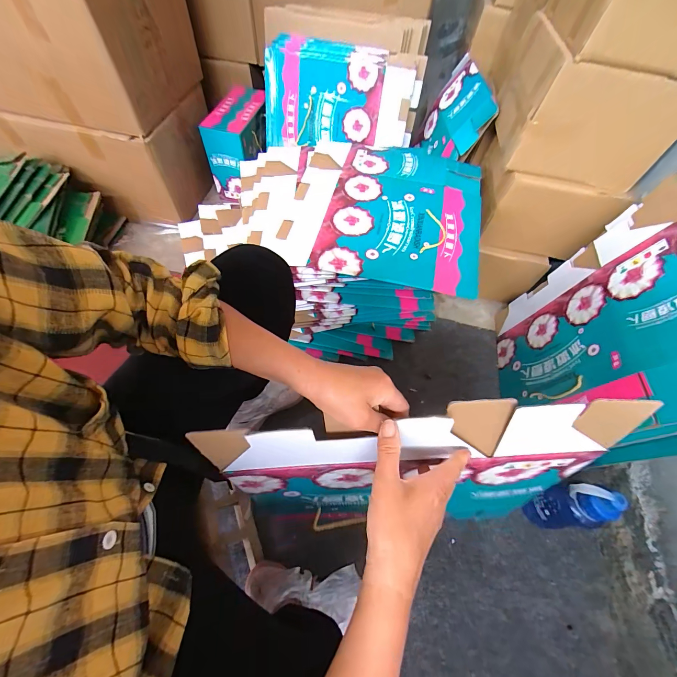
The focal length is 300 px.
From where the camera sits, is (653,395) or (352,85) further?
(352,85)

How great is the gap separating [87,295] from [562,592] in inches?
37.82

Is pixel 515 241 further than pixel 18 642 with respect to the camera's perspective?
Yes

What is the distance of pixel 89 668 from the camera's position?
193 mm

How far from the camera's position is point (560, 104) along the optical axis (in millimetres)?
614

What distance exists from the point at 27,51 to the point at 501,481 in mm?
1357

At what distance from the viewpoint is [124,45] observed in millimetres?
802

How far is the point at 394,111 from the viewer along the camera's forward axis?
1.039 m

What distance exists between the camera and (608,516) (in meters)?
0.532

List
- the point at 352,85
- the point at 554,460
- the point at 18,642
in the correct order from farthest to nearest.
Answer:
the point at 352,85
the point at 554,460
the point at 18,642

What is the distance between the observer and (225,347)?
30.1cm

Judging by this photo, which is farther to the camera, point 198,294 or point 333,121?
point 333,121

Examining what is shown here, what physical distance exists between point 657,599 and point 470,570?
30.3 cm

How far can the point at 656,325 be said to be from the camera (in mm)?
534

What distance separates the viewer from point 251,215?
74.7cm

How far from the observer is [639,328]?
1.825ft

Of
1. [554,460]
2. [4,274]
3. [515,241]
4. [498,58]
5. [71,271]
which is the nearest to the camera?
[4,274]

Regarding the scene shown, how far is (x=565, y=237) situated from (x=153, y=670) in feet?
3.768

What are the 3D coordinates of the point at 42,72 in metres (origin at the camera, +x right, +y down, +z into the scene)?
(-0.744, -0.669, 0.758)

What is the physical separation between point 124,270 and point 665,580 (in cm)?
94.6

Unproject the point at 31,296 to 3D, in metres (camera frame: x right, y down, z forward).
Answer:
(-0.224, -0.030, 0.220)

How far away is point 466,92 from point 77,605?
4.585ft

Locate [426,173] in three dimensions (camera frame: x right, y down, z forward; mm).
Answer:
(230, -433, 792)
